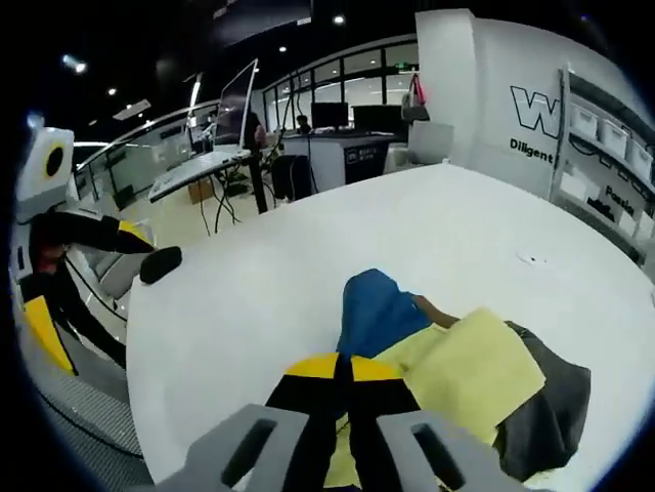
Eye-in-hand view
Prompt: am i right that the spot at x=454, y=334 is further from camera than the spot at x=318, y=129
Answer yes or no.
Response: no

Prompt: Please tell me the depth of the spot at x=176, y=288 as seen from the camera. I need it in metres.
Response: 0.263 metres

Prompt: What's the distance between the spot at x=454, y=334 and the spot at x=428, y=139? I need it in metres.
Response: 2.242 metres

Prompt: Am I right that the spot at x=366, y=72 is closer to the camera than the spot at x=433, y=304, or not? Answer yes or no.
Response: no

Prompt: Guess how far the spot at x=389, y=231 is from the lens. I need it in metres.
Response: 0.359 metres

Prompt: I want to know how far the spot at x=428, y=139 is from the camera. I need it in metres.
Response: 1.828 metres

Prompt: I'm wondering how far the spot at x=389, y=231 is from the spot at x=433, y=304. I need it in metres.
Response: 0.167 metres

